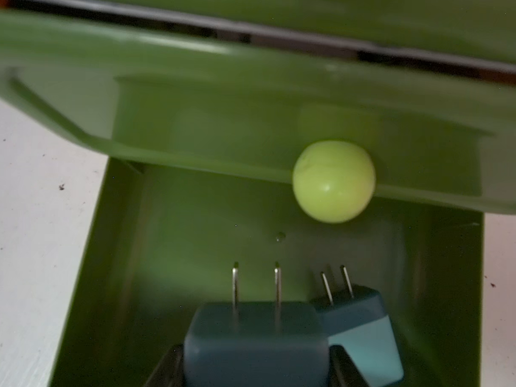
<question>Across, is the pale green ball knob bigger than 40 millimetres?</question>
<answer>nope</answer>
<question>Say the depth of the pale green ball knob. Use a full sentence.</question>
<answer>The estimated depth of the pale green ball knob from the camera is 75 millimetres.</answer>
